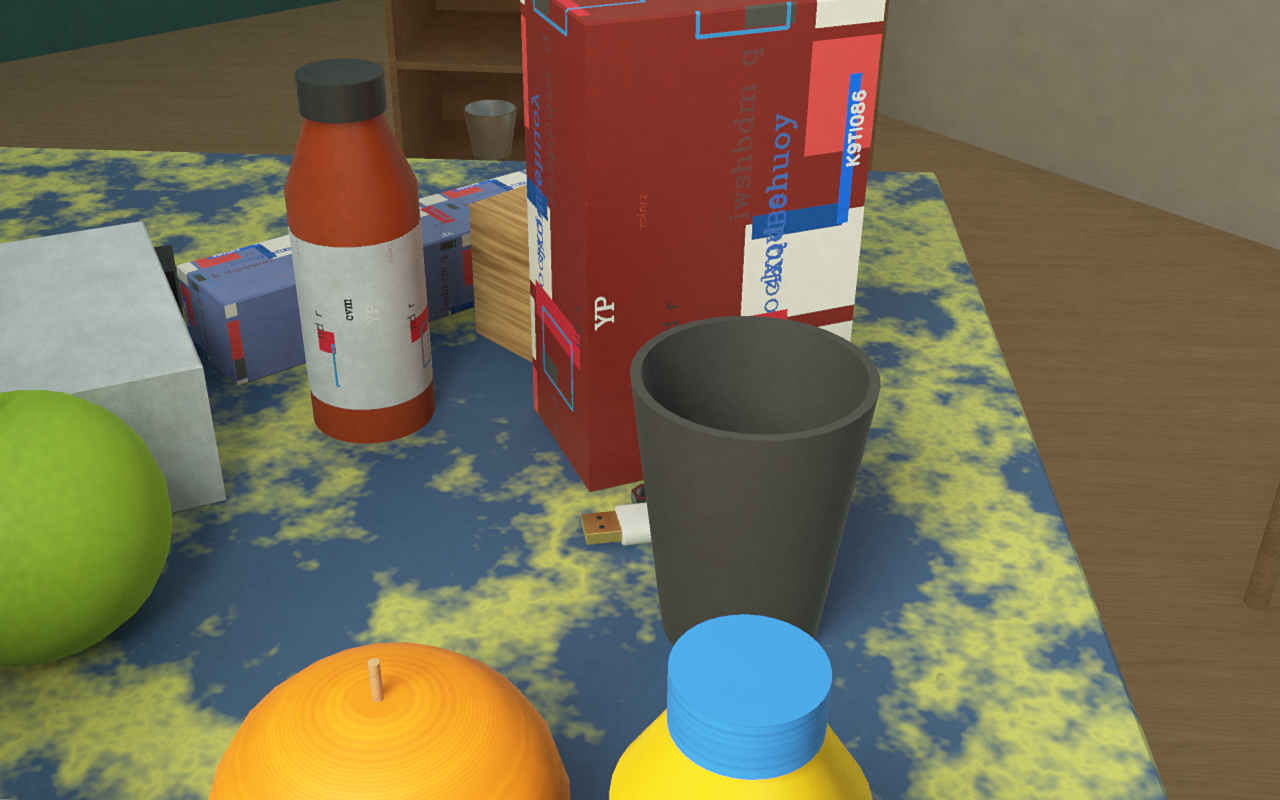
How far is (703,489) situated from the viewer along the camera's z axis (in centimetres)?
36.8

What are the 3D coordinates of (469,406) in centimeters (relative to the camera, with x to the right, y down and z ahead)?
(-6.7, 0.3, 53.8)

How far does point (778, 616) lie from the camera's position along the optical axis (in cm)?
39.5

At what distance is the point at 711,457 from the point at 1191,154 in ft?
8.264

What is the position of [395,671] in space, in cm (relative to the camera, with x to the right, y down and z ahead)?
(-5.4, 5.9, 29.9)

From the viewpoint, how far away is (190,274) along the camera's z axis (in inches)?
21.70

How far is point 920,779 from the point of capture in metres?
0.372

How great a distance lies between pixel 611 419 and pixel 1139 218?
7.926 feet

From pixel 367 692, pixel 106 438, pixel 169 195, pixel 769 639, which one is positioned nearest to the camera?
pixel 769 639

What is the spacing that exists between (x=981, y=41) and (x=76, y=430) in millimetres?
2758

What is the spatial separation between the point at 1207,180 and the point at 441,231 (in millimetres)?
2347

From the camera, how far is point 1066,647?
16.51 inches

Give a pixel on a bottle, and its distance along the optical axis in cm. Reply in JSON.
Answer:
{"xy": [358, 258], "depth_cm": 47.5}

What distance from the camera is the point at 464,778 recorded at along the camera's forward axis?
0.280m

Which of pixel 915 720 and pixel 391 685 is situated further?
pixel 915 720

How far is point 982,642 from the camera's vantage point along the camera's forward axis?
1.381 ft

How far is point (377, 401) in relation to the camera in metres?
0.505

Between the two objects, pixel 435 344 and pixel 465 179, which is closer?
pixel 435 344
